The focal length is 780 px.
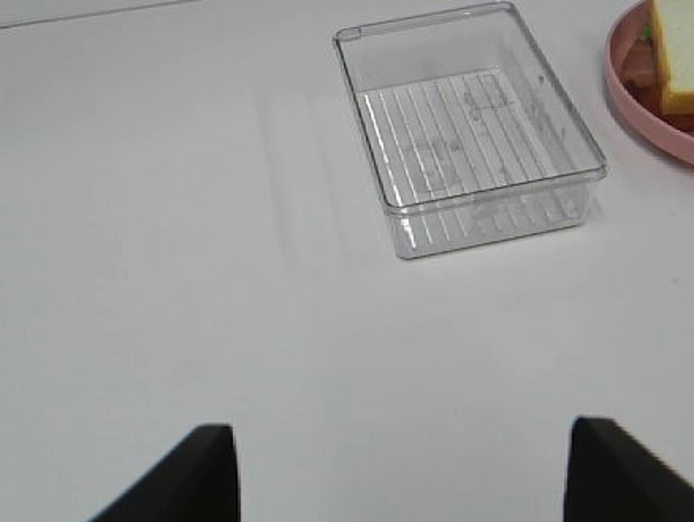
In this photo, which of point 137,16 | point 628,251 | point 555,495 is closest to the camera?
point 555,495

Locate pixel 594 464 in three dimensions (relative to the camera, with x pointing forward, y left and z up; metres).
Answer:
(0.103, -0.033, -0.027)

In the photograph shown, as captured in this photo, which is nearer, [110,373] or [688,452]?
[688,452]

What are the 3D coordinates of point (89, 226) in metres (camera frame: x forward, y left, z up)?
(0.520, 0.166, 0.022)

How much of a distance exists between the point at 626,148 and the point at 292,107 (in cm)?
24.2

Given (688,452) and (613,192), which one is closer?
(688,452)

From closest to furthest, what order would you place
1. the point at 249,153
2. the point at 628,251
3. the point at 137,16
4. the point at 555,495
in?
the point at 555,495 < the point at 628,251 < the point at 249,153 < the point at 137,16

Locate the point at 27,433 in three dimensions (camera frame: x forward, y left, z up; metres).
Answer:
(0.420, 0.165, -0.090)

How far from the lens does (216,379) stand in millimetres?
431

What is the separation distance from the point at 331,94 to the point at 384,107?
0.142ft

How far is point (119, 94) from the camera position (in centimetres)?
61.2

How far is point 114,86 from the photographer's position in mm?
620

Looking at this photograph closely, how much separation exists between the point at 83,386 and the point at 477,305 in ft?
0.731

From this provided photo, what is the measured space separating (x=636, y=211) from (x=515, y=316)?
0.380ft

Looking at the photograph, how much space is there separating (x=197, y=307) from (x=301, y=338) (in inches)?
2.69

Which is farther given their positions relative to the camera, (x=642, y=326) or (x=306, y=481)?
(x=642, y=326)

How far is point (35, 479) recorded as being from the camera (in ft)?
1.319

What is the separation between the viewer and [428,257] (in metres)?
0.476

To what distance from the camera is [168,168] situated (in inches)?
21.66

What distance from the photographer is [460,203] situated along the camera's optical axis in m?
0.443

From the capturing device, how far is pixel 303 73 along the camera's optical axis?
24.08 inches

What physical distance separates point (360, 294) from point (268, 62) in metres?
0.250

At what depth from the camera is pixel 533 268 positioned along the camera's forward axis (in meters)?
0.462
